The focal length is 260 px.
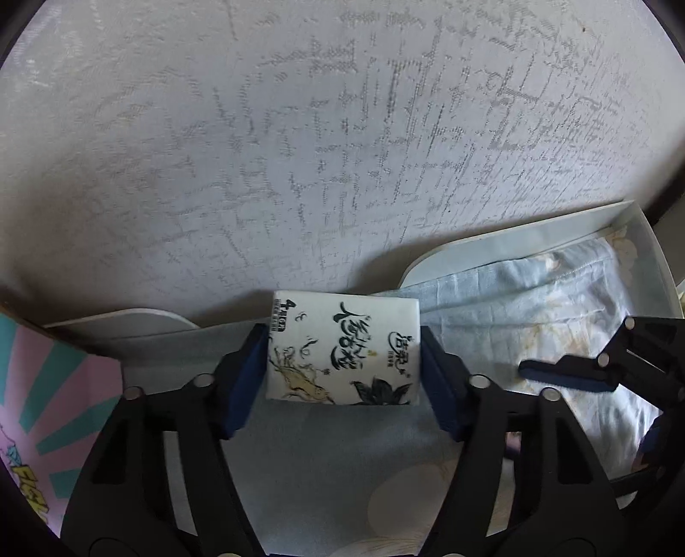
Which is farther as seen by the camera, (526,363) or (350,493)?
(526,363)

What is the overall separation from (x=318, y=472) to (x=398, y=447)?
4.2 centimetres

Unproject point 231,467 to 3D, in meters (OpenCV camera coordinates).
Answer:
(-0.059, 0.107, 0.101)

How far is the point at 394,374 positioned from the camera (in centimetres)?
9.5

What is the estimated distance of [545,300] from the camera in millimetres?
142

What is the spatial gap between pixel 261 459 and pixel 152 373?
83mm

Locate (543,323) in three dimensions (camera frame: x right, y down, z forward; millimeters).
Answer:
(133, 38, 136)

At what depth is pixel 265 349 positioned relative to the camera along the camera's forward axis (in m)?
0.10

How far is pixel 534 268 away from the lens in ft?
0.47

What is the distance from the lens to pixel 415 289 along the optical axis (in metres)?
0.14

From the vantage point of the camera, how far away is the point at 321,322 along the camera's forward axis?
0.10m

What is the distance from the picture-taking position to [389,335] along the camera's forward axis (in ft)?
0.33

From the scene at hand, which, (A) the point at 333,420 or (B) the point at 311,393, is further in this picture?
(A) the point at 333,420

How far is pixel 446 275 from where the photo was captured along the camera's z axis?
0.14 m

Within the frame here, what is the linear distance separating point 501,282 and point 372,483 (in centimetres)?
13.6

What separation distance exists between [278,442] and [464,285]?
5.27 inches

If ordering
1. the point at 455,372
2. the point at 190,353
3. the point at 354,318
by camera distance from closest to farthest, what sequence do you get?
the point at 455,372 < the point at 354,318 < the point at 190,353

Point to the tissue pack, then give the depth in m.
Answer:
(343,349), 0.098 m
